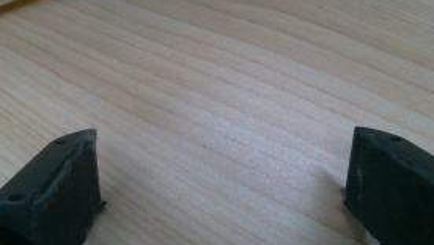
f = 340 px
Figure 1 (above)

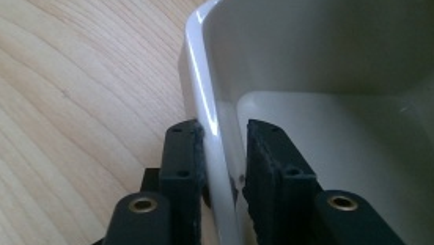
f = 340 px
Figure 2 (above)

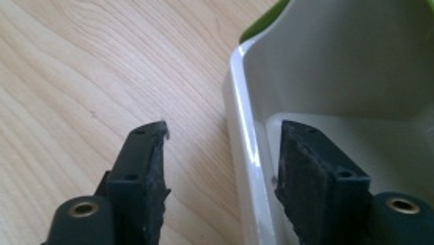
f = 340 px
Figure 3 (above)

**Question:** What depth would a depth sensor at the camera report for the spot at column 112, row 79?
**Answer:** ~210 mm

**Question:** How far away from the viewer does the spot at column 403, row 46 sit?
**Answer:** ~182 mm

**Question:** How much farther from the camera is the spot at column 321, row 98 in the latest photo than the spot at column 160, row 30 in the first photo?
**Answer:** 75 mm

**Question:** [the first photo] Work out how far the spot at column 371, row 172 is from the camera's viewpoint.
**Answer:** ~82 mm

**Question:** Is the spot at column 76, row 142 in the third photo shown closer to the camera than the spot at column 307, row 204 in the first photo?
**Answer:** No

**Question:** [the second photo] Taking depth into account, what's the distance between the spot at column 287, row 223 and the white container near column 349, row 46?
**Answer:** ~130 mm

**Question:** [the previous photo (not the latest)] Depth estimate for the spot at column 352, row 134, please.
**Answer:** ~200 mm

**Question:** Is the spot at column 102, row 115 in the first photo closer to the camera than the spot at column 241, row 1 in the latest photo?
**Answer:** Yes

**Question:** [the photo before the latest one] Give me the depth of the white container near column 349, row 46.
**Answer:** ~180 mm

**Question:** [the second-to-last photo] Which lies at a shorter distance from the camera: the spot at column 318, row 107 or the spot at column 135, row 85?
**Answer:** The spot at column 135, row 85

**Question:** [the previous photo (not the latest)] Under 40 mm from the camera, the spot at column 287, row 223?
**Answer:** No

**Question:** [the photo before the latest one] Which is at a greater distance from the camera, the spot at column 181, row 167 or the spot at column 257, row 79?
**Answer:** The spot at column 257, row 79

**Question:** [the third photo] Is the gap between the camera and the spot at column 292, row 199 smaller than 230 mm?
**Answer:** Yes

